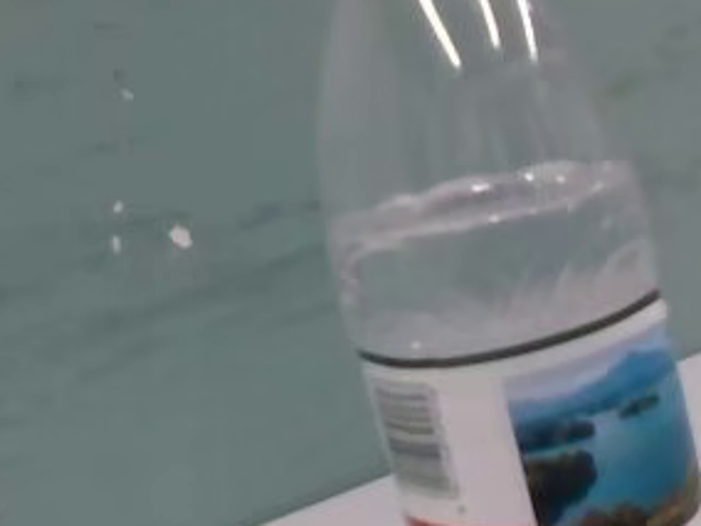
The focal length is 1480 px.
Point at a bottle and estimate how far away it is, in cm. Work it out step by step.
Pixel: (487, 225)
Endpoints: (358, 351), (657, 288)
Span in pixels = √((657 − 358)² + (351 − 288)²) = 306 px
True span ≈ 5.9 cm
Depth = focal length × true span ÷ span in pixels = 1480 × 5.9 ÷ 306 = 28.5 cm
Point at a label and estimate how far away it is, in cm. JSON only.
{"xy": [544, 458], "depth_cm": 28.7}
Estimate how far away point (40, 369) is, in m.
0.566
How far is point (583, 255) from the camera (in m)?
0.282
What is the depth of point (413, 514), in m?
0.313
